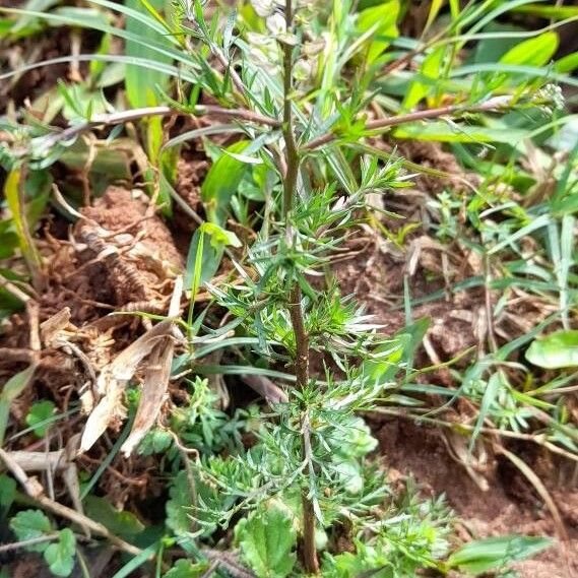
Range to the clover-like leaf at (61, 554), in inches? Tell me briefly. That's 18 inches.
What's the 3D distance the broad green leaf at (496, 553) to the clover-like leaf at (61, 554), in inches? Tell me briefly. That's roughly 7 inches.
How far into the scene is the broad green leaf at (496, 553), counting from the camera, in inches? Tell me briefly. It's about 18 inches away.
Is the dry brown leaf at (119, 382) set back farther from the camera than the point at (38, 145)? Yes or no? yes
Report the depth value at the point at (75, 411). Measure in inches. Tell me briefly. It's roughly 19 inches from the lens.
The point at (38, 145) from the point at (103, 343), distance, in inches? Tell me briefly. It's about 6 inches.
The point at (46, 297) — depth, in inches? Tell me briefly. 20 inches, roughly.
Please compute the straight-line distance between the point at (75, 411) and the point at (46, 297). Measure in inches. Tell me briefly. Roughly 2 inches in a straight line.
